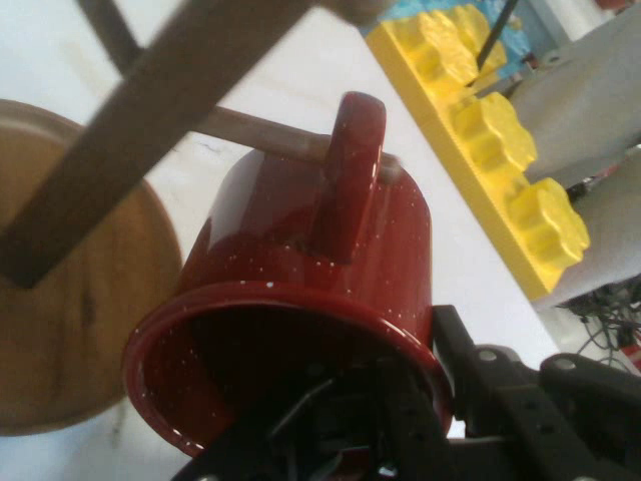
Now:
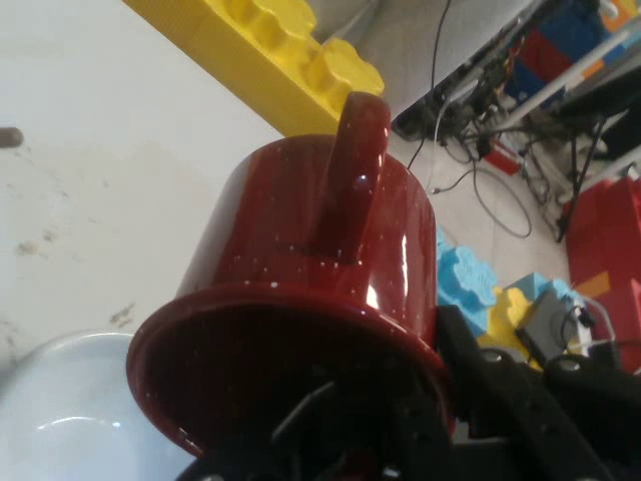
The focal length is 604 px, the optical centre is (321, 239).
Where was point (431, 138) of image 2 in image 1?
[573, 310]
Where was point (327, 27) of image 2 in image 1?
[540, 165]
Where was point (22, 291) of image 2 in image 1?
hidden
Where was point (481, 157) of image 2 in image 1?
[619, 348]
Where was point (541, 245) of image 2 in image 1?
out of view
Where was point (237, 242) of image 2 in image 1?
moved
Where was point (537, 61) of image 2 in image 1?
out of view
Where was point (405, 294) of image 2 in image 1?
moved
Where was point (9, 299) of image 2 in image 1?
hidden
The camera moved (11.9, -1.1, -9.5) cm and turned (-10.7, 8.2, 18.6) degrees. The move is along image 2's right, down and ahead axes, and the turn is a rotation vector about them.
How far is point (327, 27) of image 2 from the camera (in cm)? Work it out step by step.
Match in image 1: (540, 165)
Lens distortion: small
Corrected for the turn = (540, 165) rotated by (10.7, -8.2, -18.6) degrees = (403, -1)
Shift in x = 403 - 327 = 76 px
Pixels from centre = 403 - 321 = 82 px
Depth = (focal length * move right - pixels from centre * move ahead) / shift = (604 * 11.9 - 82 * (-9.5)) / 76 = (7187.6 - (-779)) / 76 = 7966.6 / 76 = 104.8 cm
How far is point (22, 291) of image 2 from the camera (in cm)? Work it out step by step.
Match in image 1: hidden, so can't triangulate
Estimated depth ≈ 41.4 cm
